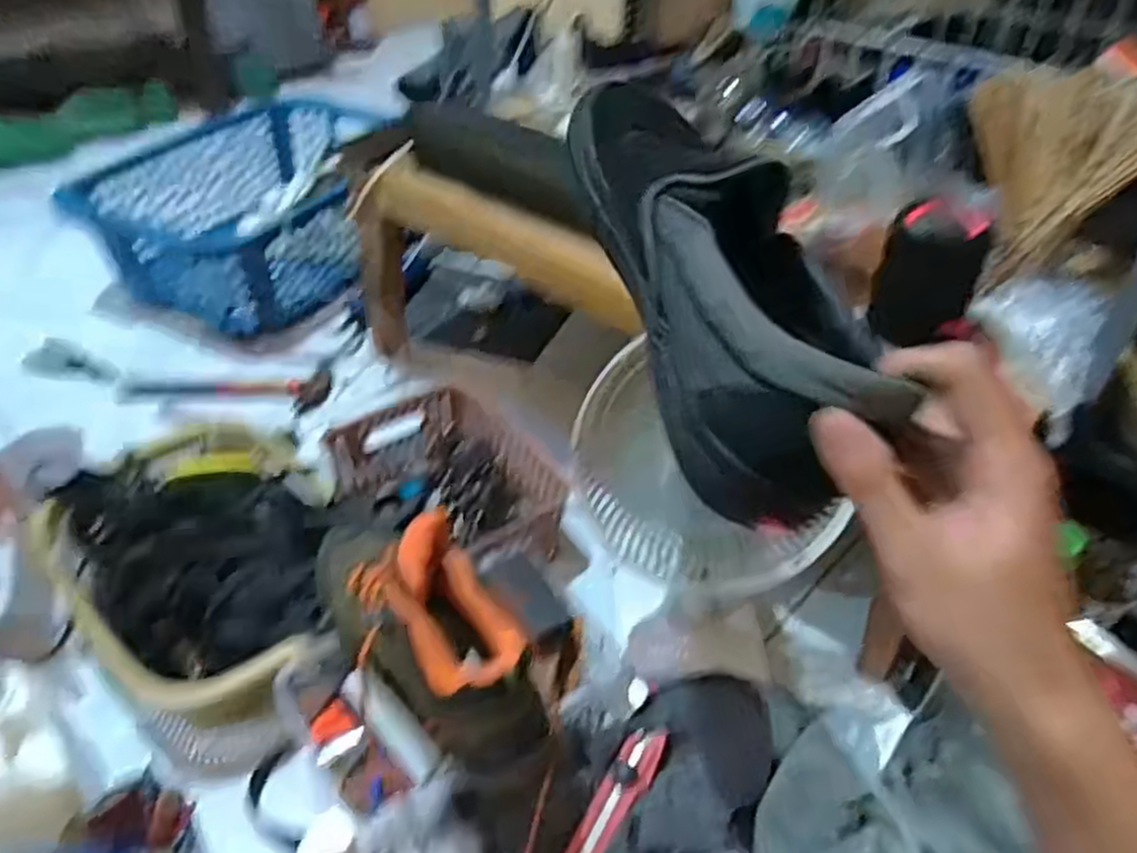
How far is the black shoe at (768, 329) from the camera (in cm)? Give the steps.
Edge pixels: (589, 91), (836, 493)
Physical size across the view ≈ 22.1 cm
Apparent size = sqrt((836 - 589)^2 + (493 - 91)^2) = 472 px
Focal length ≈ 800 px
Distance from the camera = focal length * physical size / apparent size = 800 * 22.1 / 472 = 37.5 cm
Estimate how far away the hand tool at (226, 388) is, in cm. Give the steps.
Edge pixels: (124, 397), (332, 388)
Physical size across the view ≈ 27.6 cm
Apparent size = sqrt((332 - 124)^2 + (397 - 388)^2) = 208 px
Distance from the camera = focal length * physical size / apparent size = 800 * 27.6 / 208 = 106.2 cm
